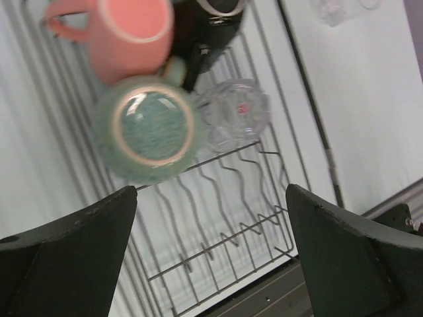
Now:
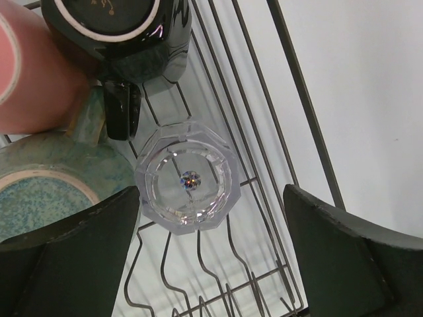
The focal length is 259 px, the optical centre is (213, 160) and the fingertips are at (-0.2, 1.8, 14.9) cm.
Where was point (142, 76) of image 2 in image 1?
[215, 45]
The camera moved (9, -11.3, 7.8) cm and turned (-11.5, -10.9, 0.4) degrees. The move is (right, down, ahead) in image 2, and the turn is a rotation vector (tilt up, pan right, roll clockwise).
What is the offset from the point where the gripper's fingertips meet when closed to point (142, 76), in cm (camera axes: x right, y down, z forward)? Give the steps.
Match in image 1: (215, 45)
Lens distortion: small
Without the rotation = (215, 45) rotated by (11.5, 10.9, -0.4) degrees = (267, -28)
Parallax in x = 267 - 142 = 125 px
Pixels from centre = 267 - 213 = 54 px
Depth = (focal length * move right - pixels from centre * move ahead) / parallax = (259 * 9 - 54 * 7.8) / 125 = (2331 - 421.2) / 125 = 1909.8 / 125 = 15.3 cm
Right of the camera = (x - centre x) * depth / focal length = (142 - 213) * 15.3 / 259 = -4.2 cm
Down from the camera = (y - centre y) * depth / focal length = (76 - 160) * 15.3 / 259 = -5.0 cm
Offset = (right, down, depth) - fingertips = (-4.2, -5.0, 15.3) - (-0.2, 1.8, 14.9) = (-4.0, -6.8, 0.4) cm
Would closing now pinch that exact spot? no
